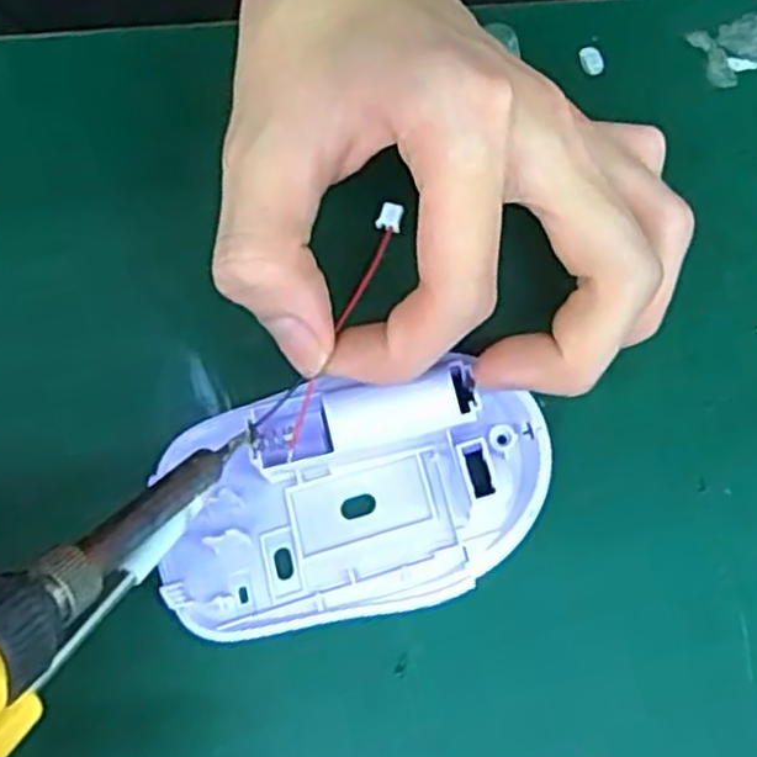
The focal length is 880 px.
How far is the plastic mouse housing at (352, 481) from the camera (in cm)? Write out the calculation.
Edge pixels: (158, 565), (549, 486)
Real size ≈ 9.7 cm
Size in the image = sqrt((549 - 158)^2 + (565 - 486)^2) = 399 px
Depth = focal length * real size / size in the image = 880 * 9.7 / 399 = 21.4 cm
